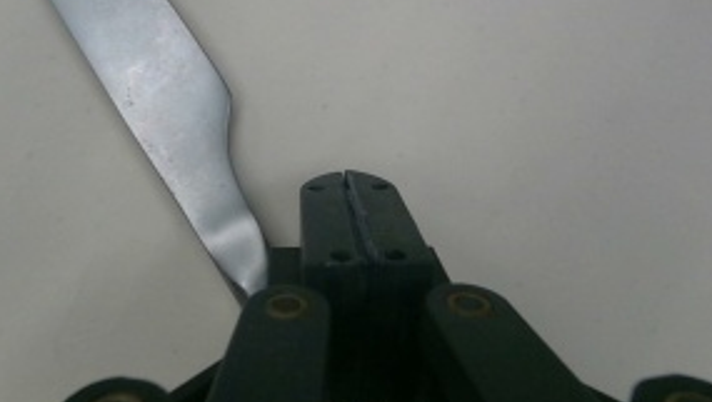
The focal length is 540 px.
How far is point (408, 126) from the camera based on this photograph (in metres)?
0.12

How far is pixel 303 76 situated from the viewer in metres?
0.12

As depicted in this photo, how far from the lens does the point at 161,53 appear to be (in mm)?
110

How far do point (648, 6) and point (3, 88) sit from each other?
146 millimetres

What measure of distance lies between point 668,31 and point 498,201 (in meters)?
0.06

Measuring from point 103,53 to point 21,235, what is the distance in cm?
4.1

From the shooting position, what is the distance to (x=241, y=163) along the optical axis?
112 millimetres

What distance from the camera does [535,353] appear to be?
0.215ft

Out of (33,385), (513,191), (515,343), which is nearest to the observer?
(515,343)

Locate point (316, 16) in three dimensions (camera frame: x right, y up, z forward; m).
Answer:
(-0.009, 0.041, 0.117)

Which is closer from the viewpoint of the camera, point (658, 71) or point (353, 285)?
point (353, 285)

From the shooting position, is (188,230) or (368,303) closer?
(368,303)

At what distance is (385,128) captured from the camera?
0.12 metres

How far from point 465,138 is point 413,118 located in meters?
0.01

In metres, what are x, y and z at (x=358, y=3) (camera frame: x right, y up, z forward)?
(0.000, 0.044, 0.120)

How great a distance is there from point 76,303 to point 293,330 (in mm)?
61

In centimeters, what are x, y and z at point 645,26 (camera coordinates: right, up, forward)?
(6.8, 4.1, 13.3)

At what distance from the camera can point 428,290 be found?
7.8 centimetres

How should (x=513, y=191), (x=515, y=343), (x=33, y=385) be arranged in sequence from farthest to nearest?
1. (x=513, y=191)
2. (x=33, y=385)
3. (x=515, y=343)

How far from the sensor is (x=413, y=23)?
12.2 centimetres

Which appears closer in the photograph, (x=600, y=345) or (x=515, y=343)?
(x=515, y=343)

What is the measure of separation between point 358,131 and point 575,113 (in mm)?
51

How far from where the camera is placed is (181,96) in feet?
0.36
